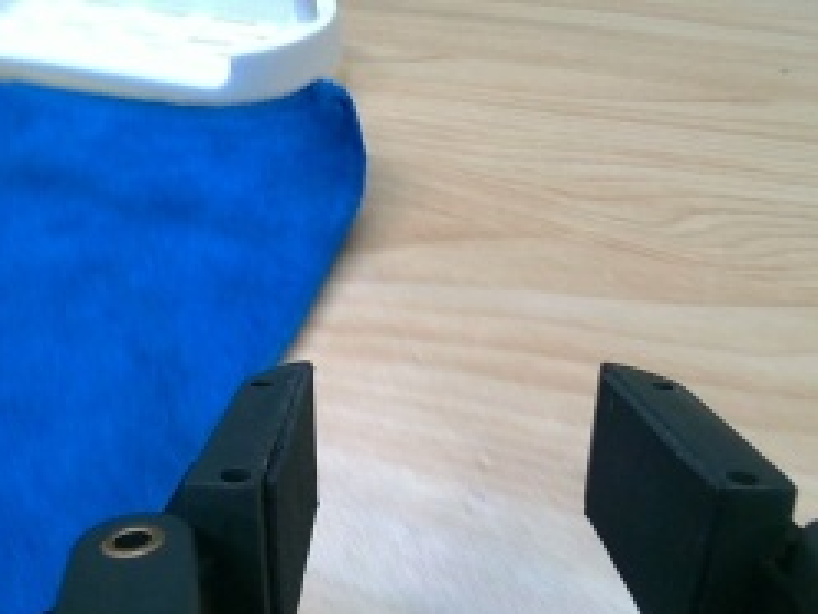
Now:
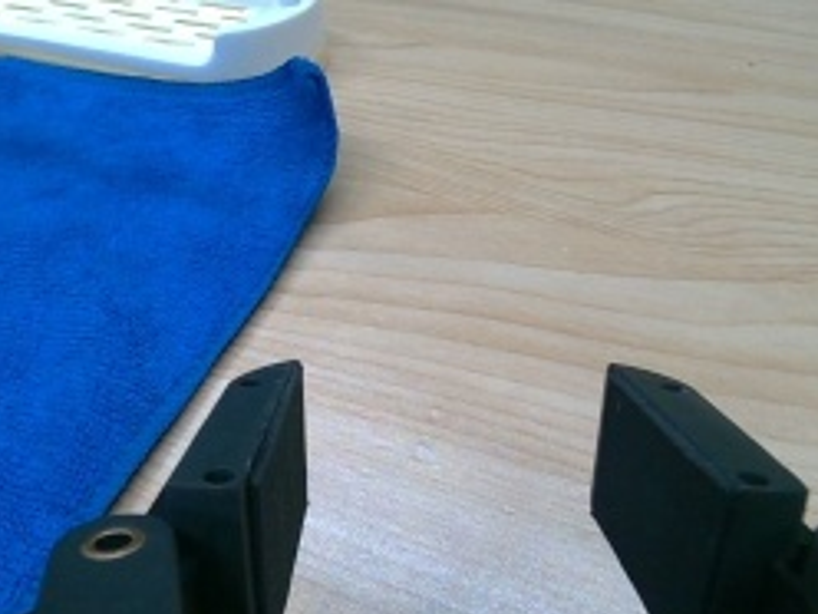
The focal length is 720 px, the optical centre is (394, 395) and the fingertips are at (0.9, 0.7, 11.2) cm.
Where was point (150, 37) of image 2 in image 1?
[162, 58]
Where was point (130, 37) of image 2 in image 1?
[141, 59]
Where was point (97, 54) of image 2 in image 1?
[108, 77]
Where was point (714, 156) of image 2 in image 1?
[755, 171]
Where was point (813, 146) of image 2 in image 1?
out of view
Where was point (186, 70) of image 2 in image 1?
[201, 92]
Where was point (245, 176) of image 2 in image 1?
[269, 203]
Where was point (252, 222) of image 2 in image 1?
[279, 252]
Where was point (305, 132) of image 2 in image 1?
[330, 156]
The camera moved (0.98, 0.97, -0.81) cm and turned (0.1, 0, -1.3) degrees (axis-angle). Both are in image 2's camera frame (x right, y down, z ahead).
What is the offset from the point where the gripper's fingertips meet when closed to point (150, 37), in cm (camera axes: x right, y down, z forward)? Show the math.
In image 1: (162, 58)
Lens distortion: small
Corrected for the turn = (162, 58) rotated by (-0.1, 0, 1.3) degrees = (170, 54)
Parallax in x = 170 − 150 = 20 px
Pixels from centre = 170 − 394 = -224 px
Depth = (focal length × move right − pixels from centre × move ahead) ÷ parallax = (720 × 0.98 − (-224) × (-0.81)) ÷ 20 = (705.6 − 181.44) ÷ 20 = 524.16 ÷ 20 = 26.2 cm
Right of the camera = (x − centre x) × depth ÷ focal length = (150 − 394) × 26.2 ÷ 720 = -8.9 cm
Down from the camera = (y − centre y) × depth ÷ focal length = (37 − 395) × 26.2 ÷ 720 = -13.0 cm
From the fingertips = (right, down, depth) − fingertips = (-8.9, -13.0, 26.2) − (0.9, 0.7, 11.2) = (-9.8, -13.7, 15.0) cm
Would closing now pinch that exact spot? no
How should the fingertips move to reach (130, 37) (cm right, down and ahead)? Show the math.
In image 1: (141, 59)
Lens distortion: small
Corrected for the turn = (141, 59) rotated by (-0.1, 0, 1.3) degrees = (149, 55)
Parallax in x = 149 − 130 = 19 px
Pixels from centre = 149 − 394 = -245 px
Depth = (focal length × move right − pixels from centre × move ahead) ÷ parallax = (720 × 0.98 − (-245) × (-0.81)) ÷ 19 = (705.6 − 198.45) ÷ 19 = 507.15 ÷ 19 = 26.7 cm
Right of the camera ≈ -9.9 cm
Down from the camera ≈ -13.4 cm
From the fingertips = (right, down, depth) − fingertips = (-9.9, -13.4, 26.7) − (0.9, 0.7, 11.2) = (-10.8, -14.1, 15.5) cm
Would closing now pinch that exact spot? no
